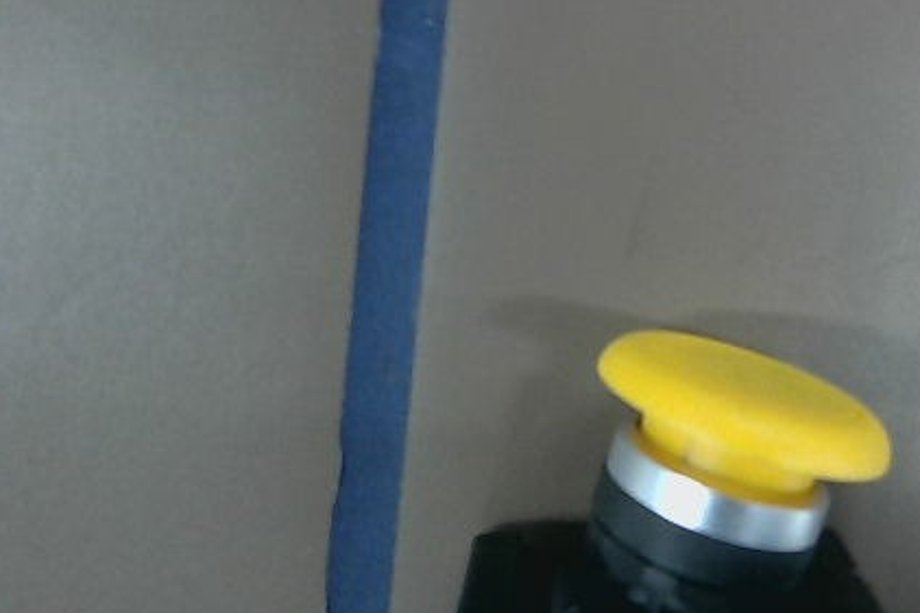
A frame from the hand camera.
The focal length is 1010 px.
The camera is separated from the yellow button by 5 inches.
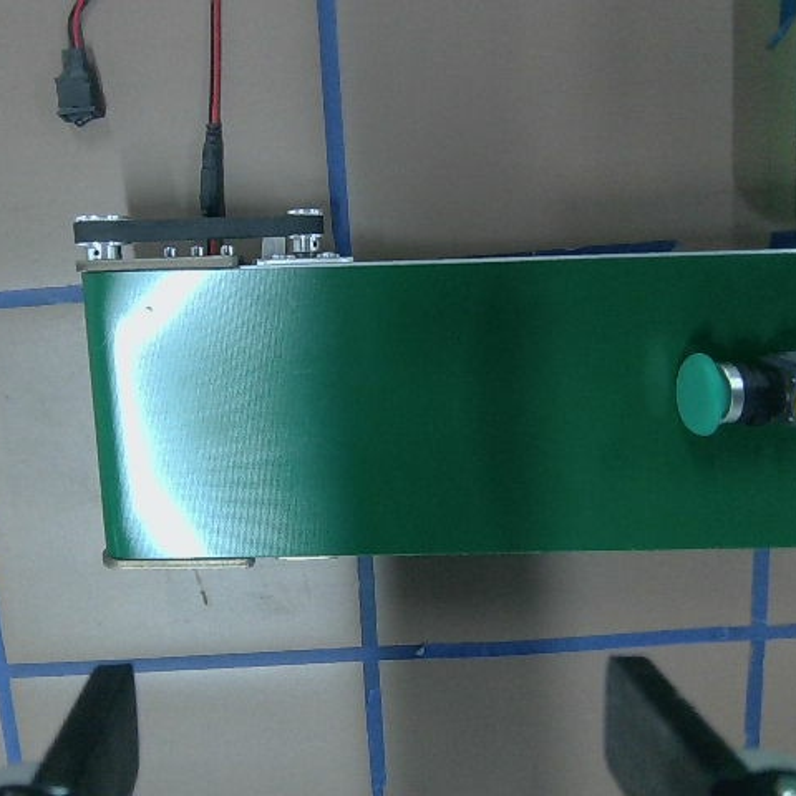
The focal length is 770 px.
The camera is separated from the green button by 14 inches.
